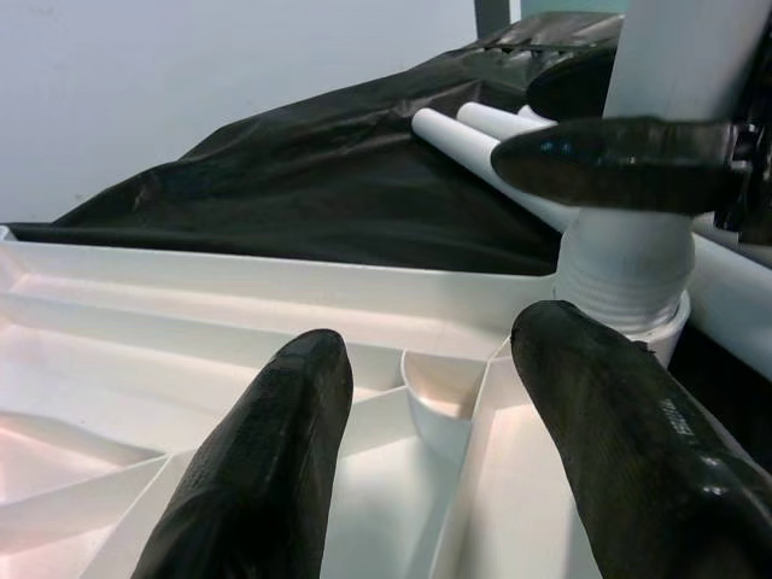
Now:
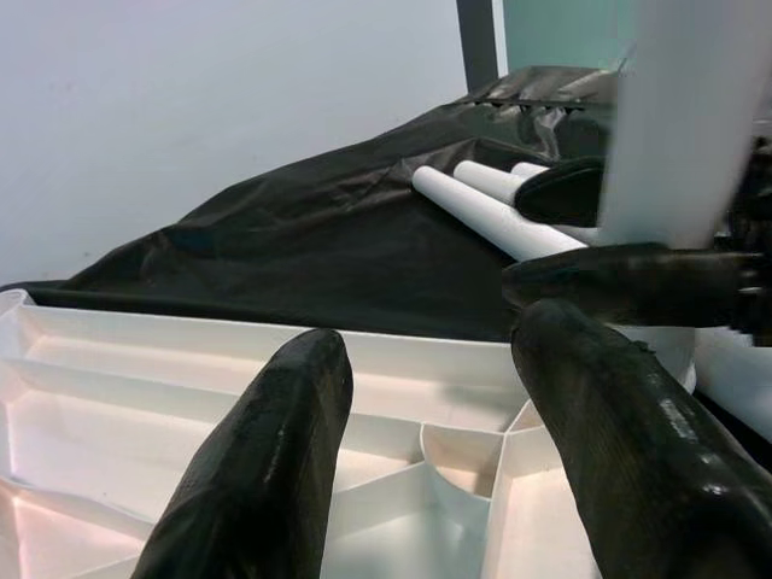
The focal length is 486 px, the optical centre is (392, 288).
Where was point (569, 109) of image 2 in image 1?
[581, 53]
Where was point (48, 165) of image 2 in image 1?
[38, 103]
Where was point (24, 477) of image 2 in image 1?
[5, 405]
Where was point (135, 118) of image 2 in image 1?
[128, 56]
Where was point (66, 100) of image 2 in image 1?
[55, 33]
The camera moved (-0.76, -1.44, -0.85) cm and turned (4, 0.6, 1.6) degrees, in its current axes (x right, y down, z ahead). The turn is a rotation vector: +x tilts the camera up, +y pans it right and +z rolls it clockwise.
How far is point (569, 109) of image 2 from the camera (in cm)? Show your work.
In image 1: (581, 53)
Lens distortion: small
With the camera's turn undone = (581, 53) rotated by (-4, -0.6, -1.6) degrees = (564, 89)
Disparity in y = 89 − 109 = -20 px
Pixels from centre = 89 − 288 = -199 px
Depth = (focal length × move down − pixels from centre × move ahead) / disparity = (486 × (-1.44) − (-199) × (-0.85)) / (-20) = (-699.84 − 169.15) / (-20) = -868.99 / (-20) = 43.4 cm
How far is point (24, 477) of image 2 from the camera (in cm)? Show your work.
In image 1: (5, 405)
Lens distortion: too large to triangulate
Depth by eye ≈ 22.5 cm
